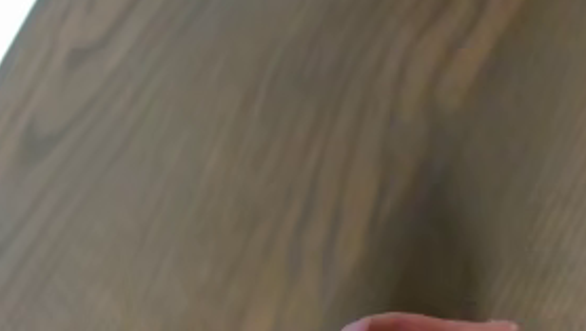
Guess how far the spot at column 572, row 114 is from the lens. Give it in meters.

0.332

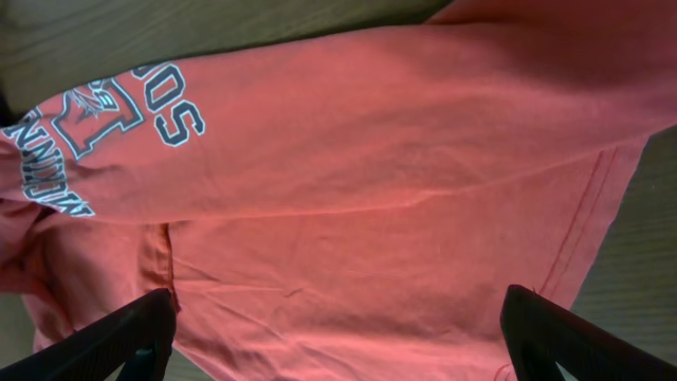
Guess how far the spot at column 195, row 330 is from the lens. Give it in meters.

0.338

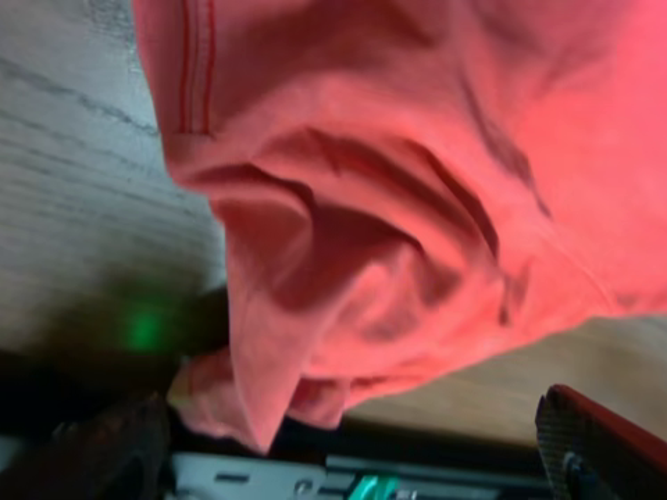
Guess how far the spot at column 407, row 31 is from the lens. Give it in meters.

0.131

